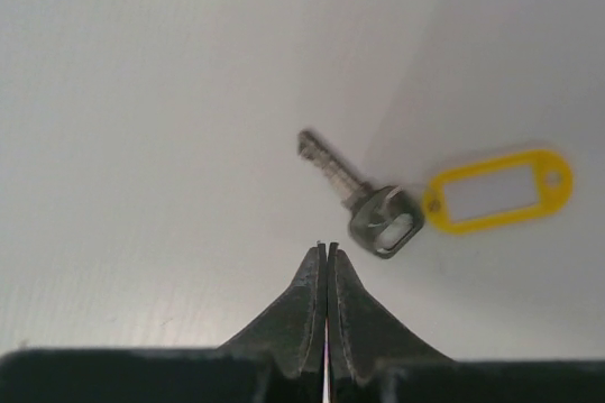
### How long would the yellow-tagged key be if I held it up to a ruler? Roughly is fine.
Around 5 cm long.

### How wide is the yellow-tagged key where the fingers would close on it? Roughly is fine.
Close to 2 cm.

